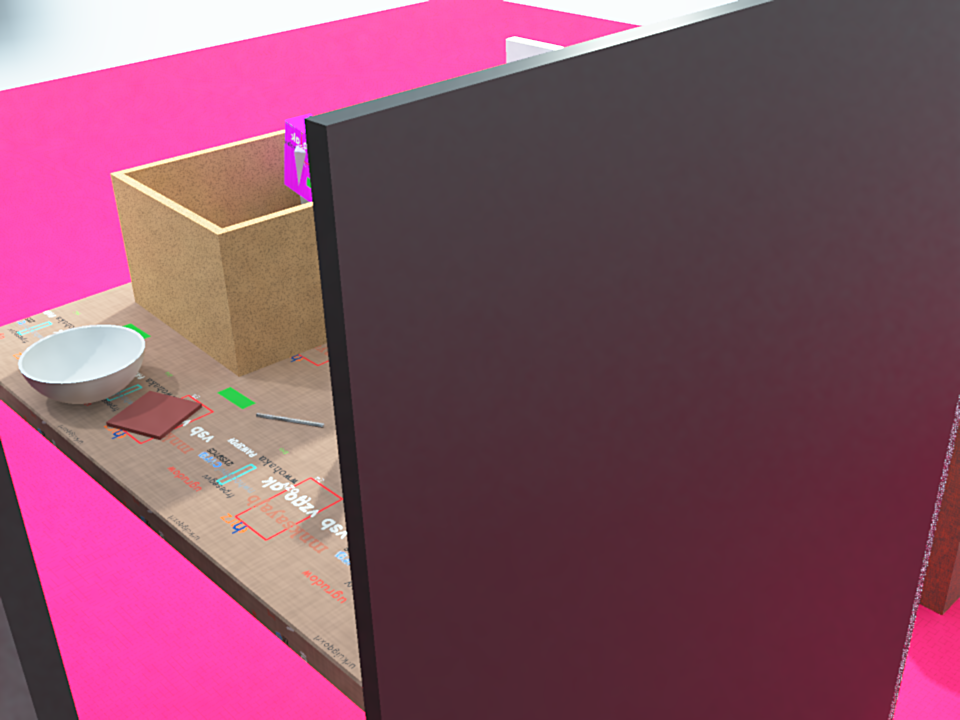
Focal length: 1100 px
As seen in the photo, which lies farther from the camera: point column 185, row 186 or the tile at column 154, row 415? Point column 185, row 186
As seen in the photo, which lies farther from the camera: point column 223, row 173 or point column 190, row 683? Point column 190, row 683
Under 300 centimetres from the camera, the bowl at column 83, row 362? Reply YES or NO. YES
